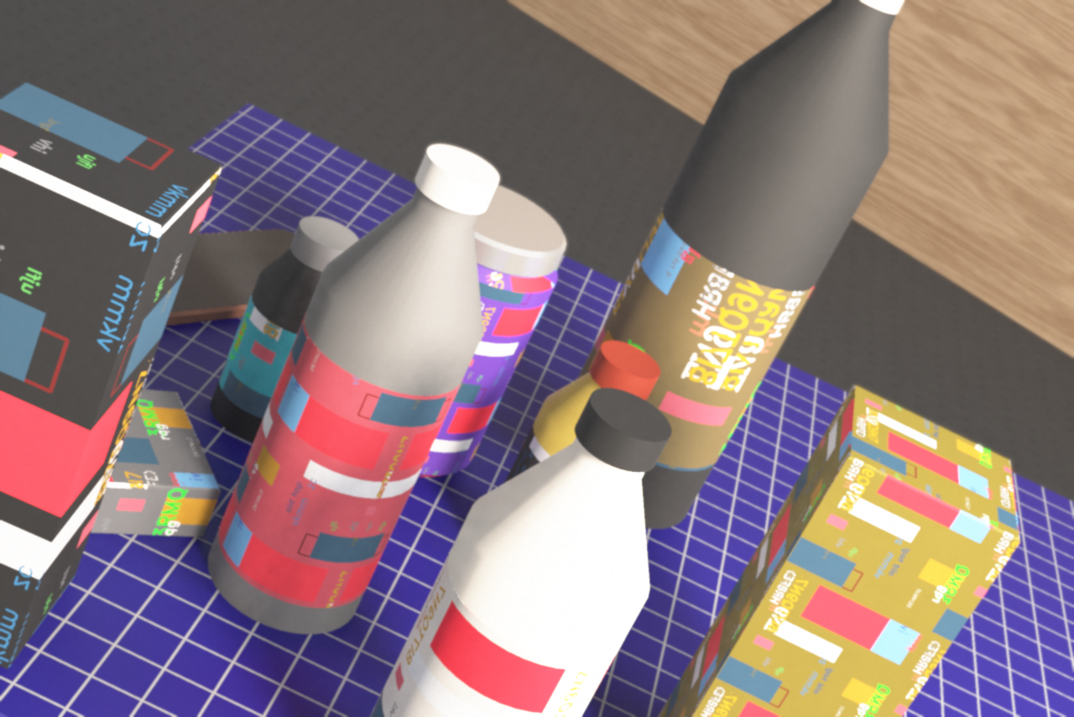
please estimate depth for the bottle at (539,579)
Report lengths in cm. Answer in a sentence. The bottle at (539,579) has a depth from the camera of 56 centimetres.
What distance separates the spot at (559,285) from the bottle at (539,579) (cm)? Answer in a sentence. Measured in 3D, the distance from the spot at (559,285) to the bottle at (539,579) is 58 centimetres.
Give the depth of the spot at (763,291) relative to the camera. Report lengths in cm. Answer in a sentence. From the viewpoint of this photo, the spot at (763,291) is 84 centimetres away.
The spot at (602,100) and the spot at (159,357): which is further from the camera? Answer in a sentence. Of the two, the spot at (602,100) and the spot at (159,357), the farther is the spot at (602,100).
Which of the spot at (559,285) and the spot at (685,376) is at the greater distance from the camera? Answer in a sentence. Of the spot at (559,285) and the spot at (685,376), the one sitting further away is the spot at (559,285).
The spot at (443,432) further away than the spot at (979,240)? no
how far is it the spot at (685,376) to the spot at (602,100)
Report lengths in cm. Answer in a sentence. The spot at (602,100) lies at a distance from the spot at (685,376) of about 272 centimetres.
